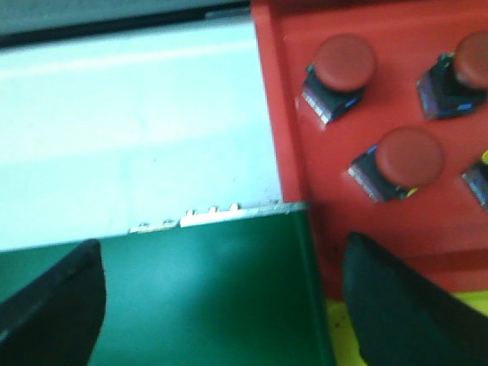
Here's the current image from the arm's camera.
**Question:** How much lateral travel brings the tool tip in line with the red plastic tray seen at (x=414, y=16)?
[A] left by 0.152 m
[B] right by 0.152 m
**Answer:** B

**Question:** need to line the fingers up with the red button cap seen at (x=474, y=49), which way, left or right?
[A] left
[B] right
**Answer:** B

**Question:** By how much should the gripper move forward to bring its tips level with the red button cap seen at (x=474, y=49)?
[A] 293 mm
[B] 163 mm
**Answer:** B

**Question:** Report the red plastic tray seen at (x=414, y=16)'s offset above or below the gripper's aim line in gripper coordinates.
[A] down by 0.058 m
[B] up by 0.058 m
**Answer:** B

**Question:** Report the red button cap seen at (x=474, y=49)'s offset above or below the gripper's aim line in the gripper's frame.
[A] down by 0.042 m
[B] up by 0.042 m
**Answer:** B

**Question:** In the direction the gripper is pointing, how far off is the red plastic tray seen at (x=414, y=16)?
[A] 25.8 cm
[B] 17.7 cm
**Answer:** A

